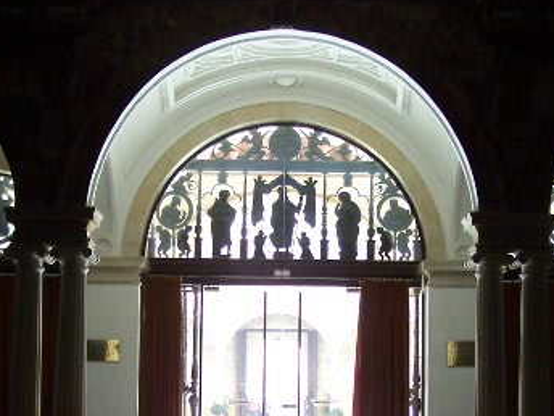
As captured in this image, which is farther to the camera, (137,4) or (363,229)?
(363,229)

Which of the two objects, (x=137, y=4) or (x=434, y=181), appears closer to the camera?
(x=137, y=4)

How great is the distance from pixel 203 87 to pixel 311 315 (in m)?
8.63

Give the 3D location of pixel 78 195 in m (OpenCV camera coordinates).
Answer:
(-1.90, -0.11, 8.65)

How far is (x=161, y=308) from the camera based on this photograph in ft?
39.7

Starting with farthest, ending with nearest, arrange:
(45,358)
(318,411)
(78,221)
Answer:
(318,411), (45,358), (78,221)

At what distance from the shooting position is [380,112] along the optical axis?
12310 millimetres

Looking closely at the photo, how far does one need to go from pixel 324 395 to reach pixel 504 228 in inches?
437

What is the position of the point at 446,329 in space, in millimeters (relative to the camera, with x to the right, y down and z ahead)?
(2241, 1603, 11807)

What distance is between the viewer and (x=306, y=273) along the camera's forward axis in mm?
12297

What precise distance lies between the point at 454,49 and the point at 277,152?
13.9 feet

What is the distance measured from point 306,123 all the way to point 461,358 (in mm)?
3795

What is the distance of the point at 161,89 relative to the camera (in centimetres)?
1130

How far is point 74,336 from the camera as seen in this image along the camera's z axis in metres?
8.56

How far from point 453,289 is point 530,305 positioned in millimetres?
3326

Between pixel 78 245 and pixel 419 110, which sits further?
pixel 419 110

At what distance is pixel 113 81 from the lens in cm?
885

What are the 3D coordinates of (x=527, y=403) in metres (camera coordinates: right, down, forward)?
(2.36, 1.84, 8.36)

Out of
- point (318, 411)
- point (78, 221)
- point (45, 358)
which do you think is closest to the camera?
point (78, 221)

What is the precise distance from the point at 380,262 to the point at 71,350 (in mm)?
5149

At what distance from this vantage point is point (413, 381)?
1203 cm

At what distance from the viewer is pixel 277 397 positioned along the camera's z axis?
66.8 feet

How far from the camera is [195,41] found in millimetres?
9023
